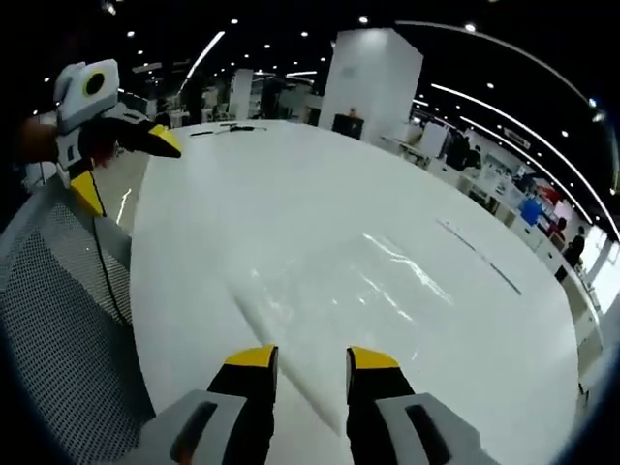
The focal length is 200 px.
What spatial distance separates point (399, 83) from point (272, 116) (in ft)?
11.947

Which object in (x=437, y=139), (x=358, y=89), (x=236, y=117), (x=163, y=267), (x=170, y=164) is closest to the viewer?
(x=163, y=267)

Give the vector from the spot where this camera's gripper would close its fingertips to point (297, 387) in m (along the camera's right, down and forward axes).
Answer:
(-0.020, 0.051, 0.004)

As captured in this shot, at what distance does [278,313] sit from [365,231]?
0.201m

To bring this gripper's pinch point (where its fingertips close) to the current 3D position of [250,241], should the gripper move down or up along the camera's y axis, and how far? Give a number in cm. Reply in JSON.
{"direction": "up", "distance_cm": 6.4}

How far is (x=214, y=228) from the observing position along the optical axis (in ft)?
0.854

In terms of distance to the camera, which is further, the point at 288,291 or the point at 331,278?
the point at 331,278

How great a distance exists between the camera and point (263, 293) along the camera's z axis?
197mm

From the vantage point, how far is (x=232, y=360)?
83mm

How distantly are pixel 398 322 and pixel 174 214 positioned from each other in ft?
1.112

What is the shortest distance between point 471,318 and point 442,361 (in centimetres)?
10.0

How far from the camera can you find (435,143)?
1689 mm

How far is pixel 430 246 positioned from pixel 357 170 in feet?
1.181

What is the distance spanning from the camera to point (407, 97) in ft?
6.732

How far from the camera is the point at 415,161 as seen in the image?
99.40 inches

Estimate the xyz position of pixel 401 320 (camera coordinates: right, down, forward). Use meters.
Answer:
(0.099, 0.077, 0.196)

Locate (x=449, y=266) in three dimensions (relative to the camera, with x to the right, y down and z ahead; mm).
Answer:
(237, 31, 287)

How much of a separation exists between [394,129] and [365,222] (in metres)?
2.412

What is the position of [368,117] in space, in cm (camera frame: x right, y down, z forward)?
(73.3, -161.2, 208.5)

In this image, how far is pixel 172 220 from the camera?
0.257 meters

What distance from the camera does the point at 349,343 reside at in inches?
6.66

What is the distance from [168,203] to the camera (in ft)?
0.943

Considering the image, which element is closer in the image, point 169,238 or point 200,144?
point 169,238

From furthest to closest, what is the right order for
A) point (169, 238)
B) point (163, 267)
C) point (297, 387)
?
point (169, 238)
point (163, 267)
point (297, 387)

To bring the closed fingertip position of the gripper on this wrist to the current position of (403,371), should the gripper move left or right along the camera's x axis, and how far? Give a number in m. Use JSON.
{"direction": "right", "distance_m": 0.075}

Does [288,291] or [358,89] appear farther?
[358,89]

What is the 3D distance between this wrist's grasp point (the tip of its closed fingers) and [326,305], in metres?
0.071
